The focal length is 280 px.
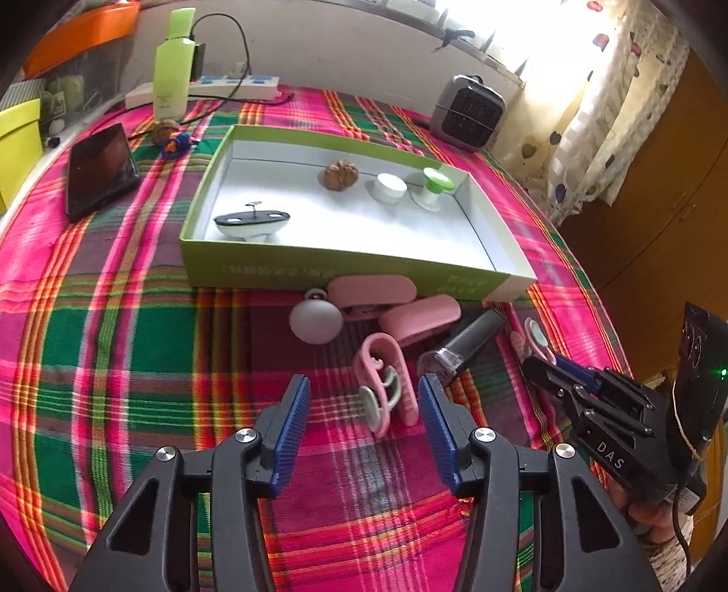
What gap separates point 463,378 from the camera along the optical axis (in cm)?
16.4

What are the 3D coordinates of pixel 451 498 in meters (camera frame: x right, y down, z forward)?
(0.047, 0.101, 0.120)

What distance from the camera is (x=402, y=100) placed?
52.3 cm

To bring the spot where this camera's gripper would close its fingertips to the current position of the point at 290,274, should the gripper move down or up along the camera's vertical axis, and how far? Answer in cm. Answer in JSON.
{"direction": "up", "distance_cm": 5.3}

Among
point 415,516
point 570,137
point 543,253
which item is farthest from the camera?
point 570,137

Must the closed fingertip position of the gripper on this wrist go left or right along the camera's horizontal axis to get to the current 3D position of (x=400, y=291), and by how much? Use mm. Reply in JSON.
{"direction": "right", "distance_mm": 20}

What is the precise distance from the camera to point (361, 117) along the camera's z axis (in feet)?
1.187

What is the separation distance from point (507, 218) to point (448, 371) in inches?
10.86

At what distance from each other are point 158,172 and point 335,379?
22.7 centimetres

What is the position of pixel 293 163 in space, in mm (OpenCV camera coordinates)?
(-64, -133, 223)

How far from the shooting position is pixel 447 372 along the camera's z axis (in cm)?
13.4

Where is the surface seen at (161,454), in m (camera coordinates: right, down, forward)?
(-0.061, 0.044, 0.060)

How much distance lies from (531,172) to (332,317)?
0.818m

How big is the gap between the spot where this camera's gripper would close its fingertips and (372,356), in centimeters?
1.4

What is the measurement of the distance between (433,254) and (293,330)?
13.5 centimetres

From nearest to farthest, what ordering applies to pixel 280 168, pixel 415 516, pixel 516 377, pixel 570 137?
1. pixel 415 516
2. pixel 516 377
3. pixel 280 168
4. pixel 570 137

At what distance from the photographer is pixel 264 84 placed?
0.960ft

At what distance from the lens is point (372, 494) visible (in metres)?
0.112

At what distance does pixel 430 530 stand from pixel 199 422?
0.408 feet

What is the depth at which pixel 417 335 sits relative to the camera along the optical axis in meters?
0.149

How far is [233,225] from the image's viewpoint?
0.440ft

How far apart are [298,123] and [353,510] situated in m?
0.365

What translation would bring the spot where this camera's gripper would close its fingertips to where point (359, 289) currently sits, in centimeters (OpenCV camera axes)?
(-0.2, -4.5, 1.6)

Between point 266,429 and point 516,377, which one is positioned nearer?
point 266,429

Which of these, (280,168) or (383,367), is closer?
(383,367)

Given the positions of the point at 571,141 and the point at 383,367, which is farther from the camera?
the point at 571,141

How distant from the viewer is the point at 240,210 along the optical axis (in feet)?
0.575
